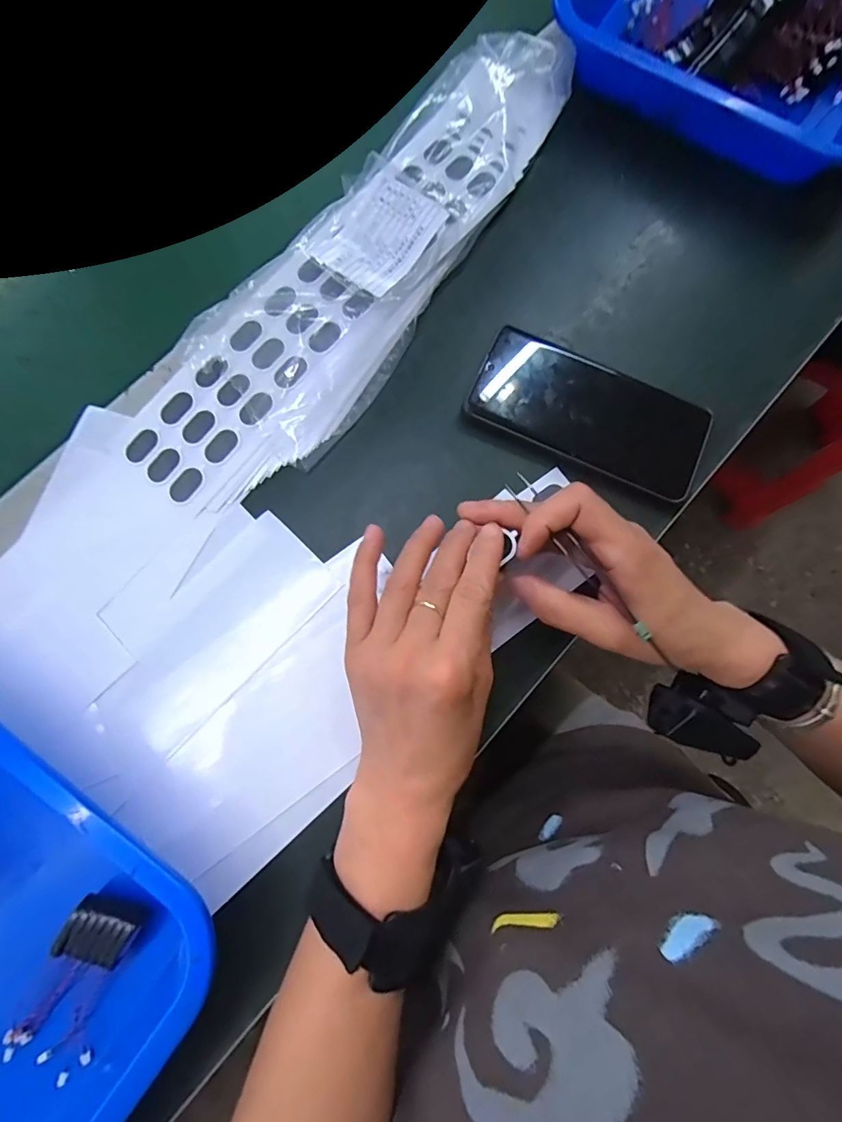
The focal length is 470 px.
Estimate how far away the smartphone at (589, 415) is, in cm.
32.4
